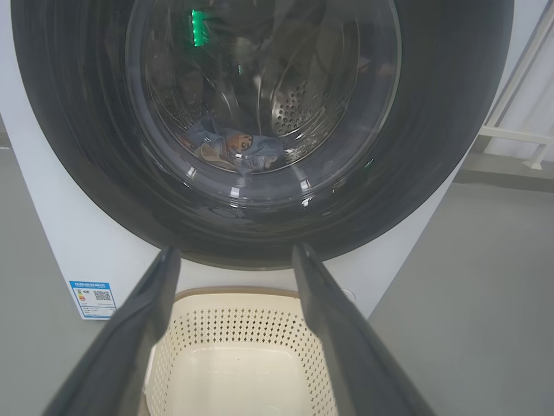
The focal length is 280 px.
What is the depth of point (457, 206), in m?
1.023
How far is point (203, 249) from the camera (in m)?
0.376
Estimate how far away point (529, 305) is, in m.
0.652
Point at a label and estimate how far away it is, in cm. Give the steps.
Location: (92, 292)
Opposite edges: (75, 299), (114, 301)
Size in the image = sqrt((114 - 75)**2 + (301 - 299)**2) = 39 px
Real size ~ 6.5 cm
Distance from the camera = focal length * real size / size in the image = 280 * 6.5 / 39 = 46.7 cm
